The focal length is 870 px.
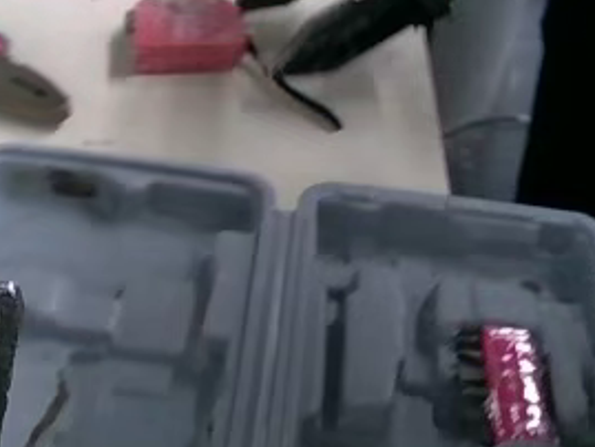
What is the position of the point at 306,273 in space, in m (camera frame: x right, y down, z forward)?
(0.003, 0.017, 0.296)

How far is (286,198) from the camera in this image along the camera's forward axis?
13.80 inches

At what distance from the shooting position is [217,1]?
0.441 meters

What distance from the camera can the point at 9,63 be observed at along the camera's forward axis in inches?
15.06

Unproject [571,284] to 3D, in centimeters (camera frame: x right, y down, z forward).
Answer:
(9.9, 2.2, 31.8)

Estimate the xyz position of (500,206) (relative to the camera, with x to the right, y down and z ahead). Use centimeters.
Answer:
(7.7, -0.6, 33.2)

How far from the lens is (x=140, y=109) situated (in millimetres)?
389

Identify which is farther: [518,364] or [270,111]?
[270,111]

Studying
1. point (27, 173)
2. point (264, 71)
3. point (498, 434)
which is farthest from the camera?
point (264, 71)

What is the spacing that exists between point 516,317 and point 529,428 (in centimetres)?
4.7

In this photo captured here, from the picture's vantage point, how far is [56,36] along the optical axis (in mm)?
430

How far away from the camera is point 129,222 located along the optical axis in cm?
31.5

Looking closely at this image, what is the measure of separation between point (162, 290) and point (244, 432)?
0.065 m

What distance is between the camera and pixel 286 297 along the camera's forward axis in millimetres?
286

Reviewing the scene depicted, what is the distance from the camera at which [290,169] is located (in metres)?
0.366

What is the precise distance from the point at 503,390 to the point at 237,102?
19.3 centimetres

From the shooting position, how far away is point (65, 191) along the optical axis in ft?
1.064

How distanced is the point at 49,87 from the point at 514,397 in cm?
23.6

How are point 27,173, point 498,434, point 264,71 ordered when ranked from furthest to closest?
point 264,71
point 27,173
point 498,434

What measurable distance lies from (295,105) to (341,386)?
0.567ft

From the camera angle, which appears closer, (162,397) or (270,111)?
(162,397)

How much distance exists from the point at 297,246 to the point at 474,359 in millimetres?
70

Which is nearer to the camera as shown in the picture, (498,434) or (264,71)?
(498,434)
